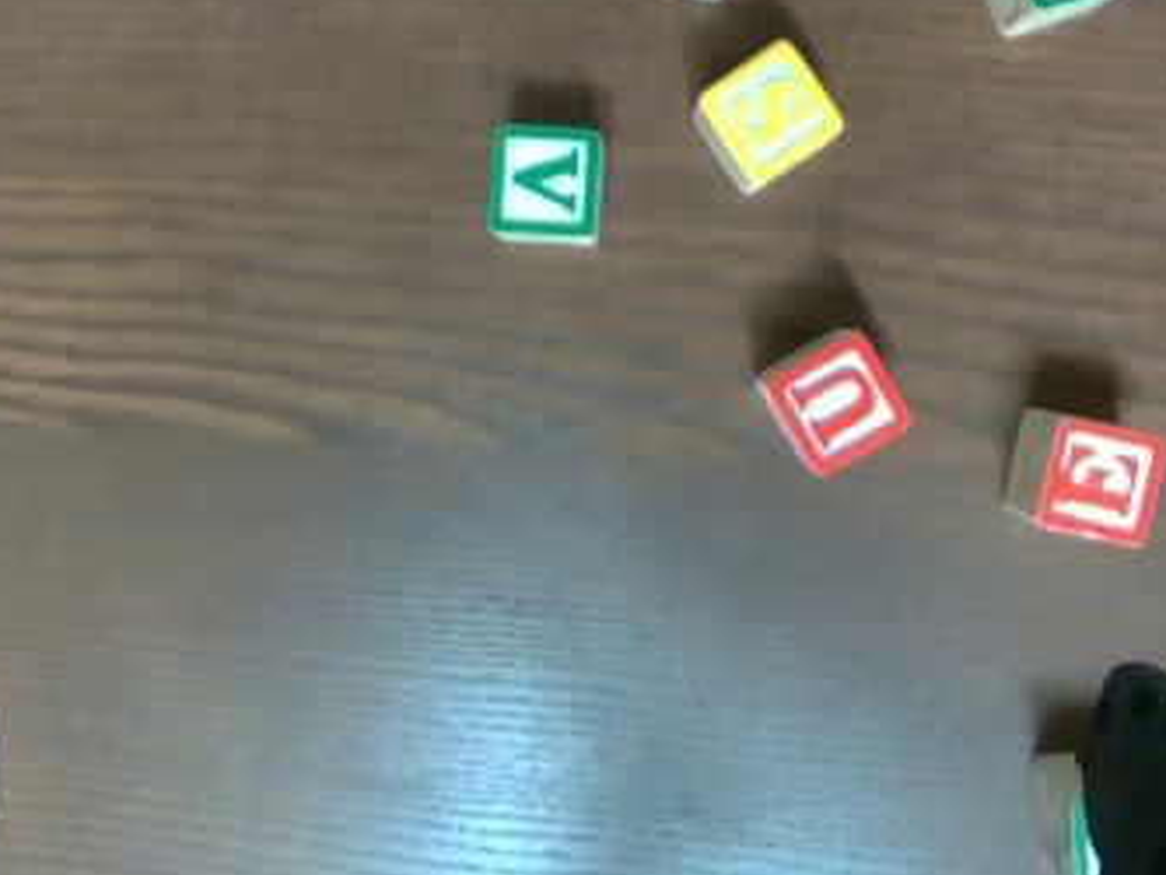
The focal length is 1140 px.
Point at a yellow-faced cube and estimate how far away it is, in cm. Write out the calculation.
Location: (768, 117)
Endpoints: (714, 152), (816, 84)
Size in pixels = √((816 - 714)² + (152 - 84)²) = 123 px
Real size ≈ 3.3 cm
Distance from the camera = focal length × real size / size in pixels = 1140 × 3.3 / 123 = 30.6 cm
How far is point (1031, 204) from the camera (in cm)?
33.6
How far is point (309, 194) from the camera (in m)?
0.356
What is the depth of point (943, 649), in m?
0.339
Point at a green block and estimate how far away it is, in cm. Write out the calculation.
Location: (551, 159)
Endpoints: (544, 239), (551, 127)
Size in pixels = √((551 - 544)² + (239 - 127)²) = 112 px
Real size ≈ 3.1 cm
Distance from the camera = focal length × real size / size in pixels = 1140 × 3.1 / 112 = 31.6 cm
